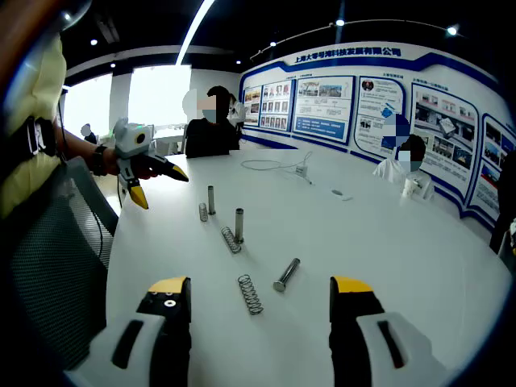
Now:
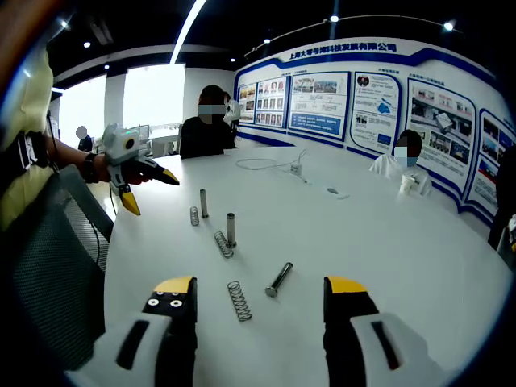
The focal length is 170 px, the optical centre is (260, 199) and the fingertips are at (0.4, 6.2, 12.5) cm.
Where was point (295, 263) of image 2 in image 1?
[301, 259]
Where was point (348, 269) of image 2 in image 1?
[352, 269]
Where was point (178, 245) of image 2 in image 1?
[186, 240]
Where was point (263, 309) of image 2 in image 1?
[272, 303]
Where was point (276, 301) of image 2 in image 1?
[284, 296]
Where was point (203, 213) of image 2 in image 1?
[210, 209]
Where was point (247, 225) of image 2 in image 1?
[253, 224]
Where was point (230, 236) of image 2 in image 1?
[237, 232]
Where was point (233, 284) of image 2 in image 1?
[243, 278]
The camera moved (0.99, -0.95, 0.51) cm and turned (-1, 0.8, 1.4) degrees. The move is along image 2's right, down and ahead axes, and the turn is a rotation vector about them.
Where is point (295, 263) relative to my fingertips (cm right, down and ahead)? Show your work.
In image 1: (301, 259)
Lens distortion: small
Corrected for the turn = (301, 259) rotated by (1, -0.8, -1.4) degrees = (300, 255)
Parallax in y = 255 - 263 = -8 px, too small to triangulate
Estimated depth ≈ 23.9 cm
Right of the camera ≈ 5.1 cm
Down from the camera ≈ 9.6 cm
From the fingertips = (right, down, depth) - fingertips = (5.1, 9.6, 23.9) - (0.4, 6.2, 12.5) = (4.7, 3.4, 11.4) cm
Between the fingers? no
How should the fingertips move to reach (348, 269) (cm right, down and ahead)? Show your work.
In image 1: (352, 269)
Lens distortion: too large to triangulate
Estimated depth ≈ 22.5 cm
Right of the camera ≈ 13.8 cm
Down from the camera ≈ 11.1 cm
From the fingertips = (right, down, depth) - fingertips = (13.8, 11.1, 22.5) - (0.4, 6.2, 12.5) = (13.4, 4.9, 10.0) cm
Between the fingers? no
